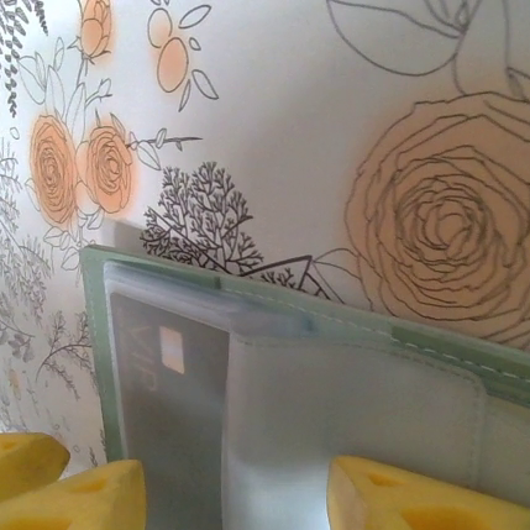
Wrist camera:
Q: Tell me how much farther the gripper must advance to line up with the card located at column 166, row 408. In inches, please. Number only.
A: 1.2
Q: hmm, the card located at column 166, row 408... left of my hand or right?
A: left
